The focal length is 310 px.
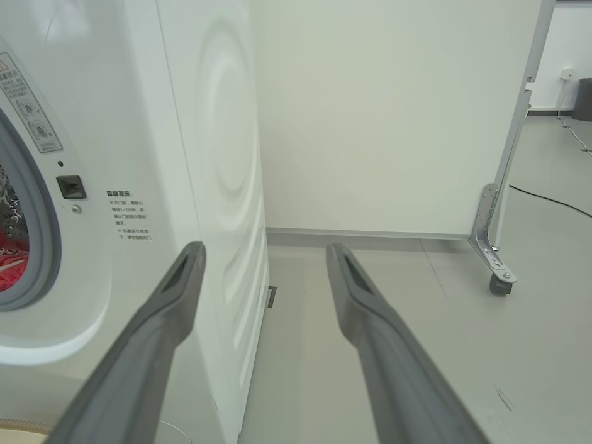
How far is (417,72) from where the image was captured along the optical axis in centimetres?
78.1

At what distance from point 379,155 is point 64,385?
837mm

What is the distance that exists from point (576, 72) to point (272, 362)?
357.5cm

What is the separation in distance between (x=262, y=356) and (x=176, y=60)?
1.927 ft

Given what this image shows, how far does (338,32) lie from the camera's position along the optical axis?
0.751 metres

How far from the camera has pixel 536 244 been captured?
3.472 ft

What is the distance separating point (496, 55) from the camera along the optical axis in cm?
76.0

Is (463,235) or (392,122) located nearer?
(392,122)

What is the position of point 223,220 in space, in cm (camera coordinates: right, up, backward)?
(-9.6, 0.3, -39.9)

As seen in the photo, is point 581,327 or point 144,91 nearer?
point 144,91

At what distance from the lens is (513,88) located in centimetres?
78.8

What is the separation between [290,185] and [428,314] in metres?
0.493

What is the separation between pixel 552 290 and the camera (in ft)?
2.805

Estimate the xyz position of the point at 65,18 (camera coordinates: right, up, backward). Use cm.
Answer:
(-14.8, 13.3, -18.5)

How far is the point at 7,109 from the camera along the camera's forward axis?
22.6 cm

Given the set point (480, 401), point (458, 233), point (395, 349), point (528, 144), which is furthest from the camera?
point (528, 144)

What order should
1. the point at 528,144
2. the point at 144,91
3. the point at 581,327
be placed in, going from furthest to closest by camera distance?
1. the point at 528,144
2. the point at 581,327
3. the point at 144,91

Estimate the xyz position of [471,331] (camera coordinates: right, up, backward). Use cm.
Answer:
(39.3, -24.7, -73.0)

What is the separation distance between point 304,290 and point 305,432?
0.387 meters

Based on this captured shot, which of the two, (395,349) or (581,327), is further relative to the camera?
(581,327)

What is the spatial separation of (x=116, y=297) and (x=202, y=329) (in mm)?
94

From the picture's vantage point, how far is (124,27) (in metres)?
0.189

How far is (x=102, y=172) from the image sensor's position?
0.744ft
